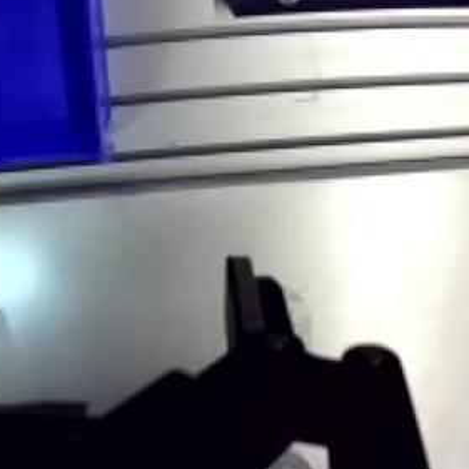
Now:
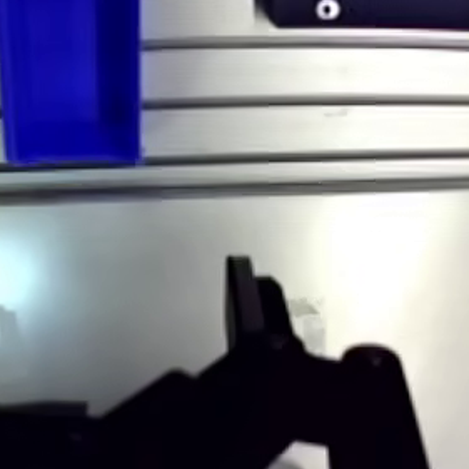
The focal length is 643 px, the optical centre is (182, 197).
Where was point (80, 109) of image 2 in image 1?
[51, 109]
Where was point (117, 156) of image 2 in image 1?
[86, 153]
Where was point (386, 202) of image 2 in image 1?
[364, 186]
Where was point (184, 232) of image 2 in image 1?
[161, 225]
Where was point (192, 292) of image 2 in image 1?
[175, 284]
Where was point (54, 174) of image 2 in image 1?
[31, 174]
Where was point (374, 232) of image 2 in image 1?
[354, 217]
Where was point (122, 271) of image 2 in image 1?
[104, 265]
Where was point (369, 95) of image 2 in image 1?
[340, 79]
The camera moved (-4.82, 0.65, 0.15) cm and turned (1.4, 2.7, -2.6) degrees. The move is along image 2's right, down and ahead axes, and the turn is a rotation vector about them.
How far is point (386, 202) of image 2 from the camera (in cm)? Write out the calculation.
In image 1: (364, 186)
Lens distortion: too large to triangulate
Estimated depth ≈ 55.0 cm
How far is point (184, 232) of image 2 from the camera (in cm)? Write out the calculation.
In image 1: (161, 225)
Lens distortion: small
With the camera's turn undone = (161, 225) rotated by (-1.4, -2.7, 2.6) degrees = (129, 239)
Disparity in x = 129 - 184 = -55 px
Pixels from centre = 129 - 182 = -53 px
Depth = (focal length * move right - pixels from centre * move ahead) / disparity = (643 * (-4.82) - (-53) * 0.15) / (-55) = (-3099.26 - (-7.95)) / (-55) = -3091.31 / (-55) = 56.2 cm
